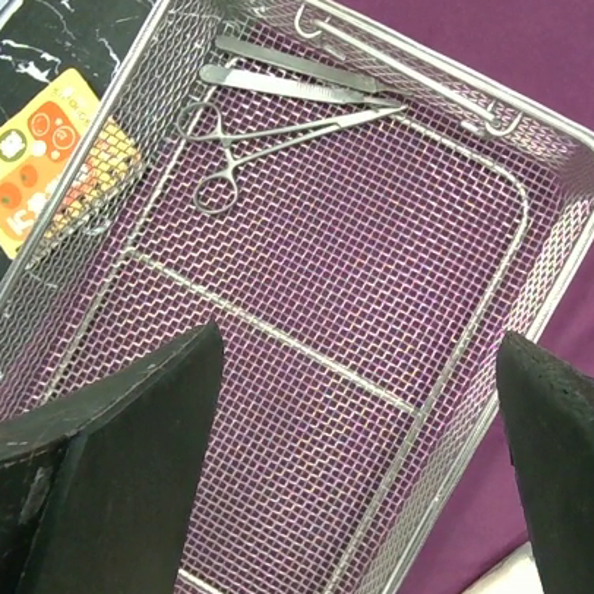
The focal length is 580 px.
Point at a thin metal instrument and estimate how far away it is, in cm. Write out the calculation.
Location: (242, 47)
Edge pixels: (216, 41), (386, 90)
Size in pixels = √((386 − 216)² + (90 − 41)²) = 177 px
True size ≈ 11.0 cm
Depth = focal length × true size / size in pixels = 580 × 11.0 / 177 = 36.0 cm
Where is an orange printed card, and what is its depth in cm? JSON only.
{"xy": [10, 174], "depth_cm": 35.8}
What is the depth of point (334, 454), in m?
0.344
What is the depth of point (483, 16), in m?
0.350
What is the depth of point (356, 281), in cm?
34.5
